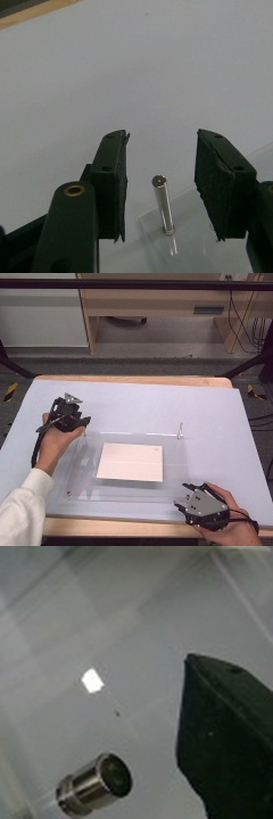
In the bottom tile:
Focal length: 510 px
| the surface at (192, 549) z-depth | 23.5 centimetres |
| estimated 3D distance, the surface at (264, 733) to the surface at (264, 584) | 18.5 centimetres |
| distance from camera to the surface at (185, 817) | 16.2 centimetres |
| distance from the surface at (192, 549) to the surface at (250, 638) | 4.7 centimetres |
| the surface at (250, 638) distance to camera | 22.9 centimetres |
